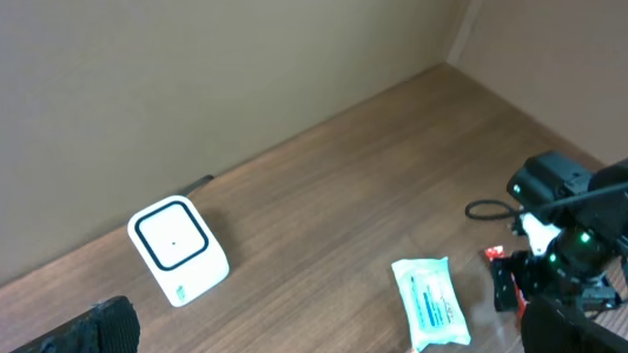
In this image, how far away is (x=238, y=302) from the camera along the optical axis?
54.5 centimetres

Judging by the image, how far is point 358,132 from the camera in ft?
2.56

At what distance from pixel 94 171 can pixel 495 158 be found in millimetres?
700

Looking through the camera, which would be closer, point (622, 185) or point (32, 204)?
point (622, 185)

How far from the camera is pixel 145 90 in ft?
1.59

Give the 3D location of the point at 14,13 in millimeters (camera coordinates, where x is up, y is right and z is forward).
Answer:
(144, -263, 350)

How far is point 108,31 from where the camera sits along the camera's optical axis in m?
0.41

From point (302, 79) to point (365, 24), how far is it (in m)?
0.15

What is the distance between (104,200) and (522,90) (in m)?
0.86

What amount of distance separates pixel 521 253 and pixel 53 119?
0.57 m

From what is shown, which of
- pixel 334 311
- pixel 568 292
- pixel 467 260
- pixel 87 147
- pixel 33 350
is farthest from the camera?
pixel 467 260

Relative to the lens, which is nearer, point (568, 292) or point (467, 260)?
point (568, 292)

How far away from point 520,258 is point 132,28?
0.53 m

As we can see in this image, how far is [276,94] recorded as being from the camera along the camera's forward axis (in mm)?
644

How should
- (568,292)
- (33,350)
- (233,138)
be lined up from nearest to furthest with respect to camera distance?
(33,350), (568,292), (233,138)

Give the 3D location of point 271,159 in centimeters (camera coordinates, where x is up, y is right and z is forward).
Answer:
(3.2, -7.8, 71.8)

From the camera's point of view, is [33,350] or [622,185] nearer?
[33,350]

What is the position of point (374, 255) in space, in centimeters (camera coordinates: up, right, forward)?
(-12.6, 9.6, 60.1)

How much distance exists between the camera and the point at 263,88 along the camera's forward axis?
2.018 feet

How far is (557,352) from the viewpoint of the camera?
78 mm

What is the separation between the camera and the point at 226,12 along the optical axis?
0.48m

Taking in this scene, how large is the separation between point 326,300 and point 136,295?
0.27m

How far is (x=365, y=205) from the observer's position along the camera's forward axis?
26.17 inches
